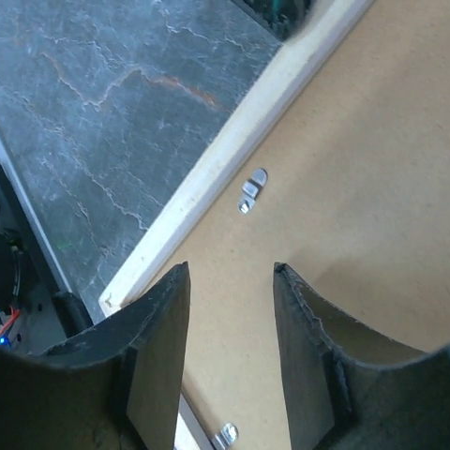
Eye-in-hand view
**Question:** the small metal clip at pixel (252, 187) less than 100 mm from the end effector fingertips
(Y/N)
**Answer:** Y

